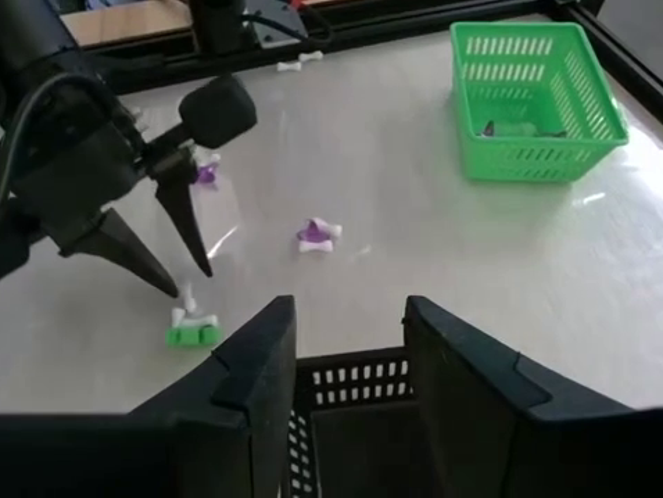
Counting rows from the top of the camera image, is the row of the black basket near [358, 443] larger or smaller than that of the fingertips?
Larger.
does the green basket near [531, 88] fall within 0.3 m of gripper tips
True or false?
False.
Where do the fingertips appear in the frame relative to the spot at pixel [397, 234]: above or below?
Below.
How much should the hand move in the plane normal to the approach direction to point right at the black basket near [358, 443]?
1.3 cm right, 14.1 cm down.
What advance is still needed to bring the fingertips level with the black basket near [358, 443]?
Approx. 10.5 cm.
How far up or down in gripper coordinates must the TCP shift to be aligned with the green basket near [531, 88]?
4.5 cm up.
